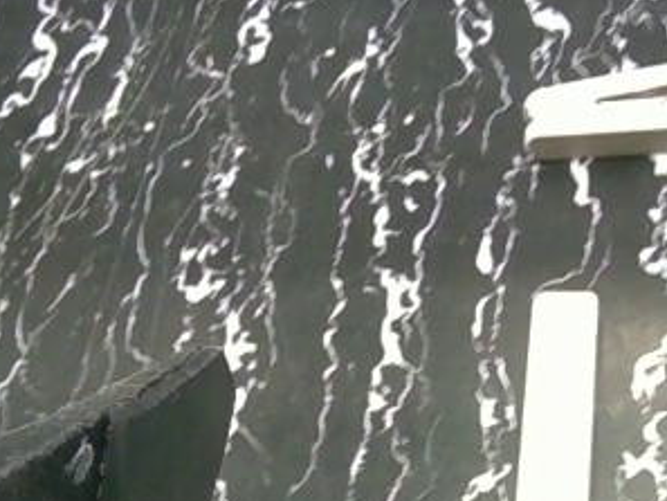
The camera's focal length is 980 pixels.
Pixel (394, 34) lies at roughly 69.9 cm from the camera.
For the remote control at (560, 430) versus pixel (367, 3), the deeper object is pixel (367, 3).
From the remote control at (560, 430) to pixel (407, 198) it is 19.4 cm.
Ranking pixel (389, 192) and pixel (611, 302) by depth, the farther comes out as pixel (389, 192).
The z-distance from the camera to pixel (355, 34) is 71.0 cm.
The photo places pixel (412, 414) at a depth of 55.3 cm.
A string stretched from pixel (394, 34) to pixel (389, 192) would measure 13.3 cm.
